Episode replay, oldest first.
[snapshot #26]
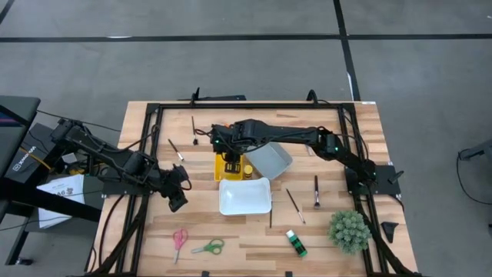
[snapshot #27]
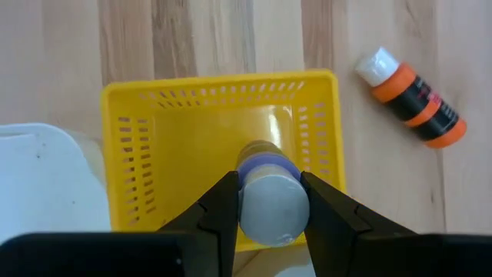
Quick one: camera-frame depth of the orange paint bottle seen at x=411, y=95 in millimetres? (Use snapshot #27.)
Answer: Approximately 200 millimeters.
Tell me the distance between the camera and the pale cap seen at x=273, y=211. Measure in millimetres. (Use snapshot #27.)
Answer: Maybe 89 millimeters.
